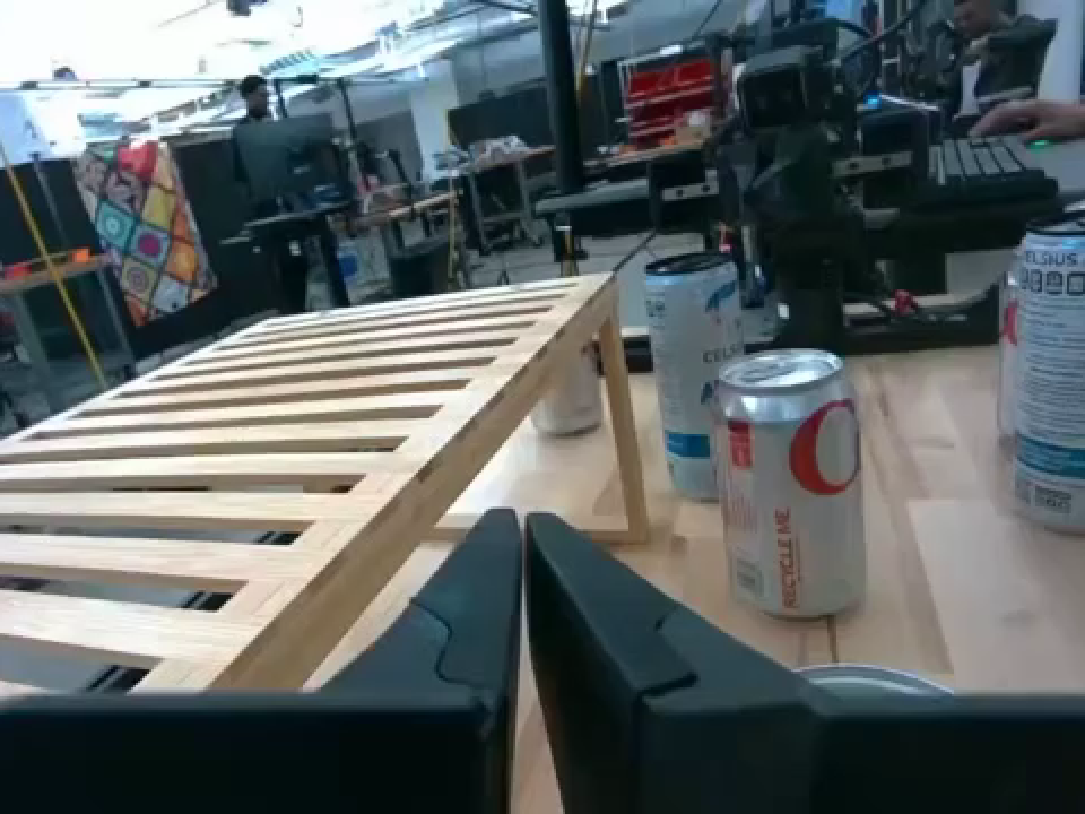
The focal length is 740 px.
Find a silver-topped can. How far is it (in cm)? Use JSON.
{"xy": [787, 421], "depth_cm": 32.2}
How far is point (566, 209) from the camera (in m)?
1.186
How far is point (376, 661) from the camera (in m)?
0.063
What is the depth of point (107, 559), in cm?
19.1
